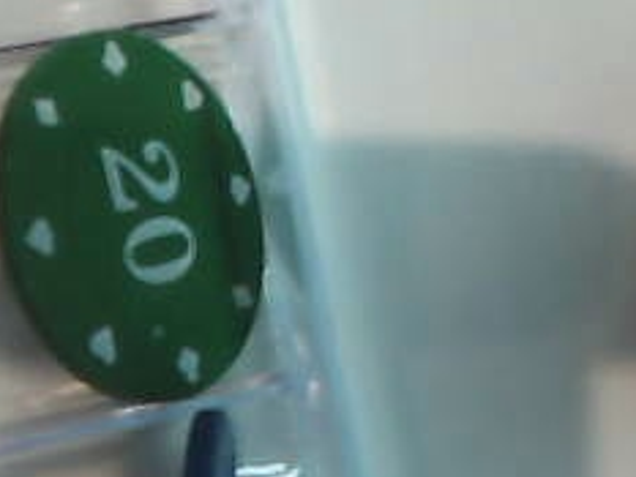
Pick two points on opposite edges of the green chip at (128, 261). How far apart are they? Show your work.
Actual size ~ 4.0 cm
Opposite edges: (128, 31), (128, 402)
Apparent size = 402 - 31 = 371 px
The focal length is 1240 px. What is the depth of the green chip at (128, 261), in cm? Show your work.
Distance = focal length * actual size / apparent size = 1240 * 4.0 / 371 = 13.4 cm
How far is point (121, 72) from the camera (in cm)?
13.5
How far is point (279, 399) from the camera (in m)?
0.151
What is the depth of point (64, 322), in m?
0.127
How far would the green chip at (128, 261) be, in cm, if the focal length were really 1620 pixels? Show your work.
Distance = focal length * actual size / apparent size = 1620 * 4.0 / 371 = 17.5 cm
